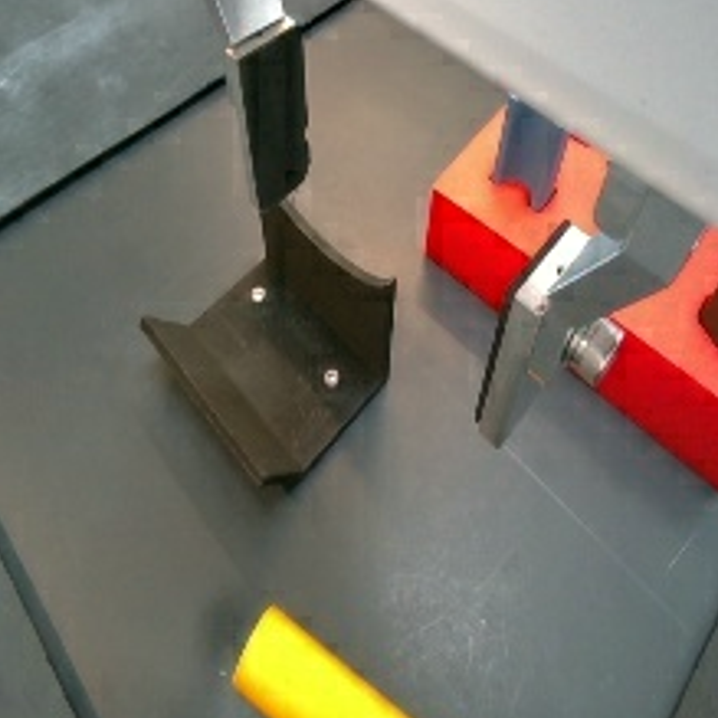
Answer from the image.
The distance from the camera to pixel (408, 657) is 26.7 centimetres.
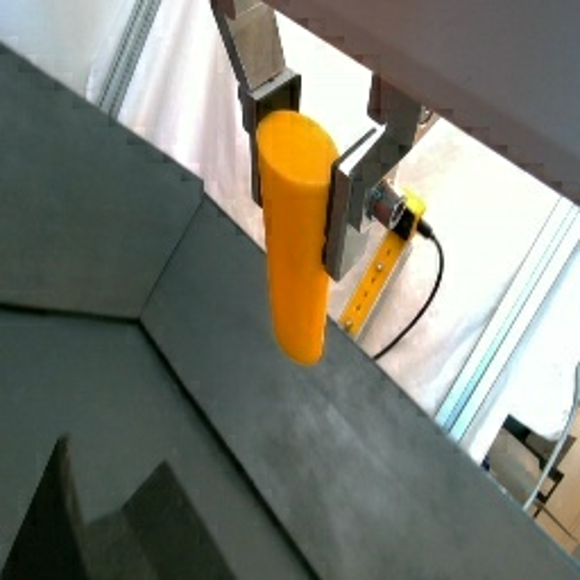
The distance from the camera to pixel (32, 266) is 37.1 centimetres.
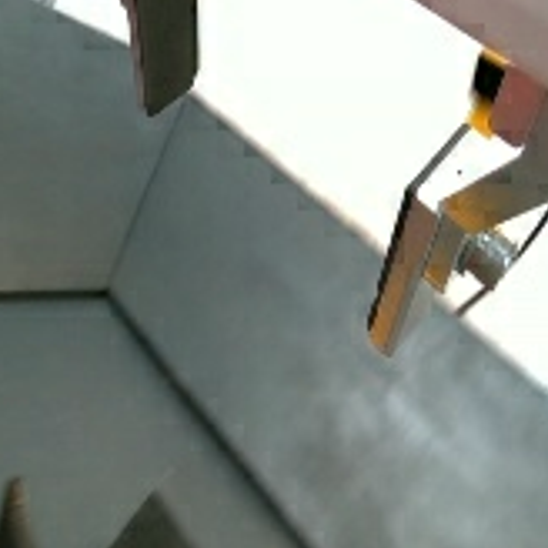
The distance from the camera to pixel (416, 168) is 58.3 centimetres.
